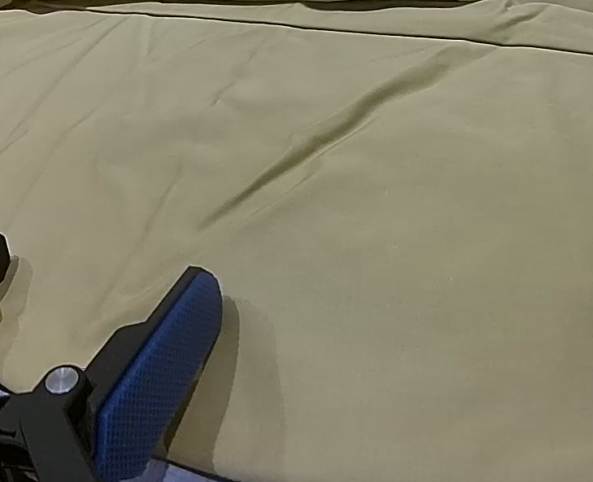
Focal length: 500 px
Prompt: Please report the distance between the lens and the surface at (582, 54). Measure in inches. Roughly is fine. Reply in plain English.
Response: 6 inches from the camera.

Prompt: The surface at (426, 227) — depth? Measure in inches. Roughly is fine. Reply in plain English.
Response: It's roughly 5 inches from the lens.

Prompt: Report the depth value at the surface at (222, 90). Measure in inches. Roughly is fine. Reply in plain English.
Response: I'd estimate 7 inches.

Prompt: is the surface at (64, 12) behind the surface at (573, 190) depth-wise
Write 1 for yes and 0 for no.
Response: 1

